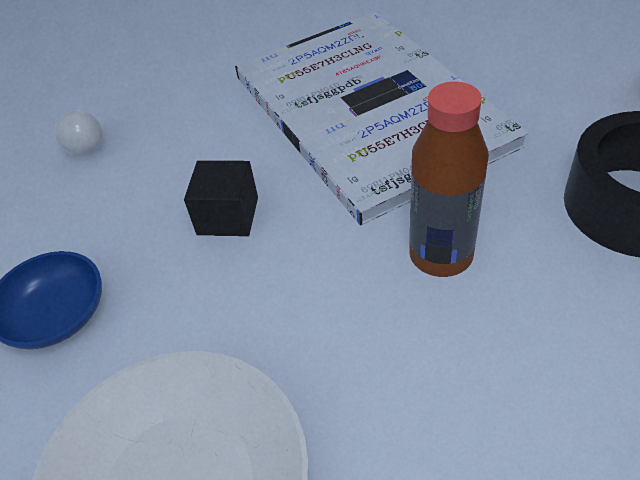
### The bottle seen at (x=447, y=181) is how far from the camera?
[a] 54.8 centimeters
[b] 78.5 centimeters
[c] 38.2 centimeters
c

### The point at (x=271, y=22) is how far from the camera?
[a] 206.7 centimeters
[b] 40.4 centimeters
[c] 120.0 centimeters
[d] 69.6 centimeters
d

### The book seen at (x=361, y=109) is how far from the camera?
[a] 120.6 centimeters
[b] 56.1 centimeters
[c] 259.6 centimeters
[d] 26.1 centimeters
b

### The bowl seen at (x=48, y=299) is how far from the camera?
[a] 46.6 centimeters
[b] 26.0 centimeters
a

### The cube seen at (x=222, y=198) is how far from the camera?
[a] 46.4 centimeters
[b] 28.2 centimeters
a

